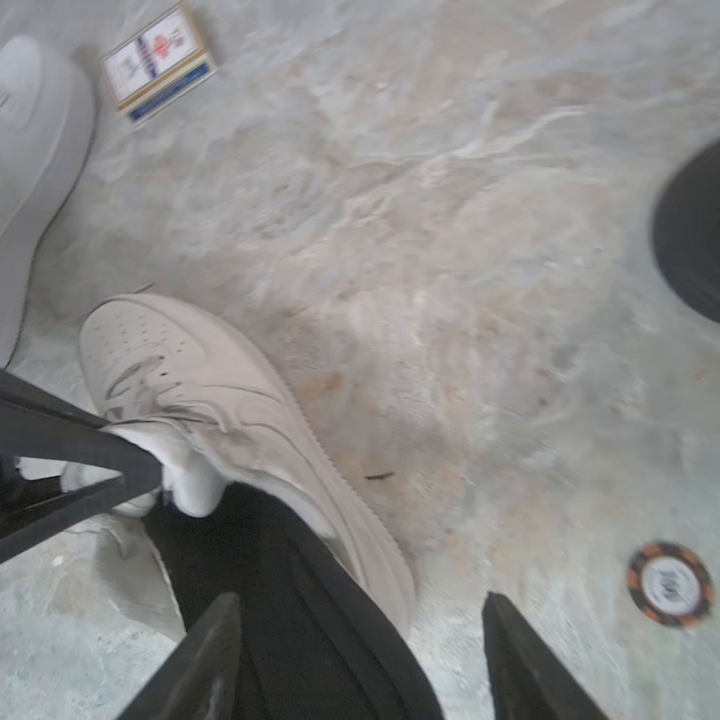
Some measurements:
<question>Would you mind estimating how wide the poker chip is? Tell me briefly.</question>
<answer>Something like 42mm.</answer>
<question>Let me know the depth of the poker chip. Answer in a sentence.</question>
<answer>The depth is 221mm.</answer>
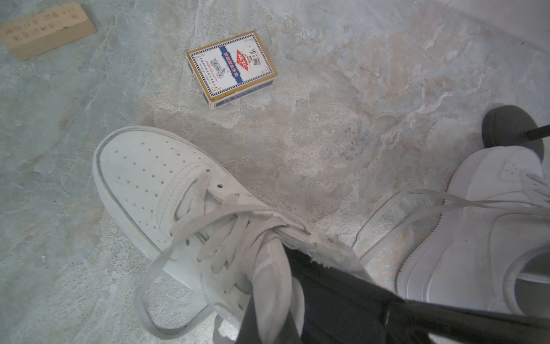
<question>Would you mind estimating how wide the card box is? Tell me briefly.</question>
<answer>Something like 85mm.</answer>
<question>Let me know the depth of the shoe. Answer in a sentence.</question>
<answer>The depth is 150mm.</answer>
